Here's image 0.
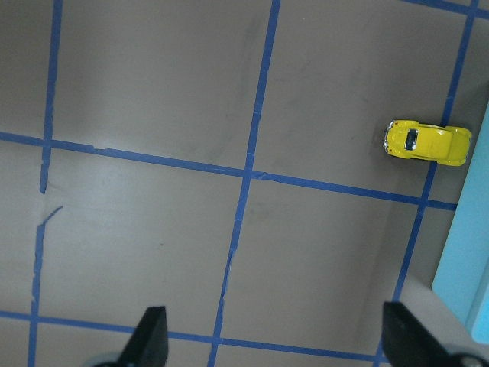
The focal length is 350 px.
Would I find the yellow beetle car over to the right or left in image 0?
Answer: Right
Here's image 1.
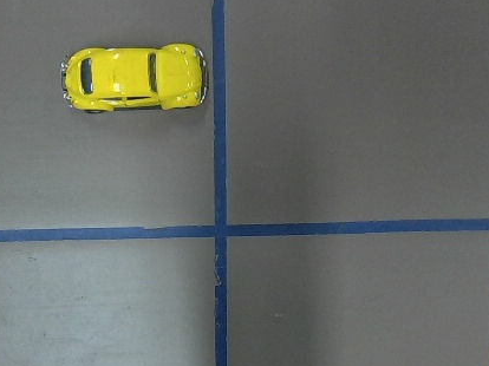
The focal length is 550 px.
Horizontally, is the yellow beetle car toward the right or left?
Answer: Left
